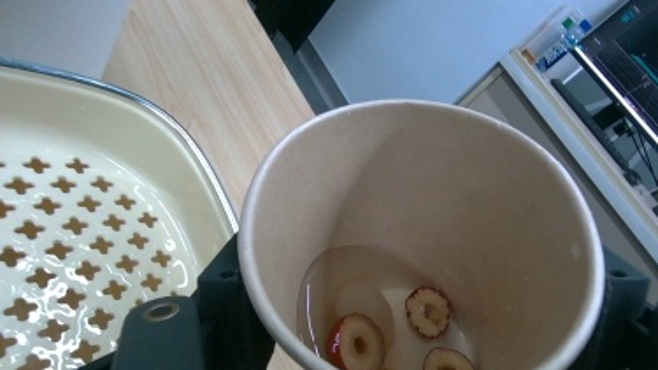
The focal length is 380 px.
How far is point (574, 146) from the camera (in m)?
1.20
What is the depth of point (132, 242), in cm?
15.0
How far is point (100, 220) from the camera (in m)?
0.15
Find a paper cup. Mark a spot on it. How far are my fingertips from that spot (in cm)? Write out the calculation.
Where the fingertips would meet: at (401, 232), depth ≈ 11.2 cm
Paper cup: at (421, 263), depth ≈ 14.3 cm
Ahead = object depth − fingertip depth = 14.3 − 11.2 = 3.1 cm
Right of the fingertips ≈ 1.0 cm
Down from the fingertips ≈ 1.4 cm
Total distance = √(ahead² + right² + down²) = √(3.1² + 1.0² + 1.4²) = 3.5 cm
